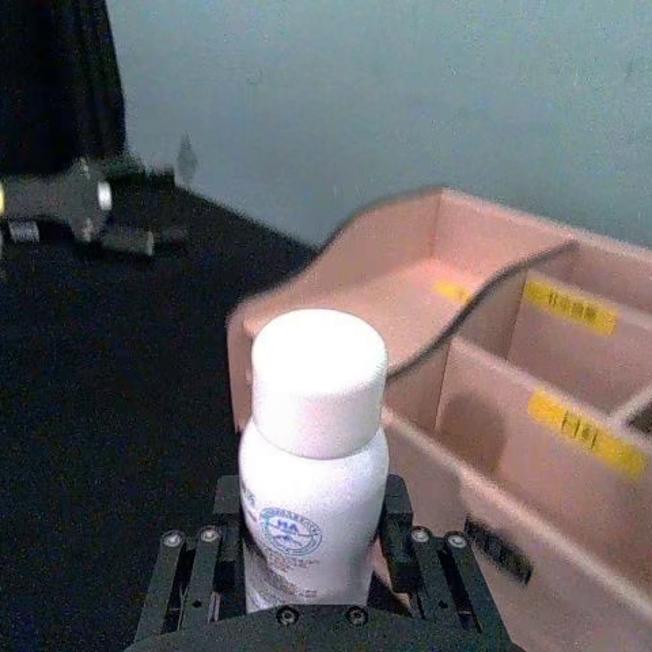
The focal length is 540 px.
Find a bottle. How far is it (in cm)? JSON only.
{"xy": [311, 454], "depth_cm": 12.3}
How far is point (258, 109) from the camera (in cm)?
66.1
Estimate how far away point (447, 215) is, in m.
0.392
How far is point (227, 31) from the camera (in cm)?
65.9
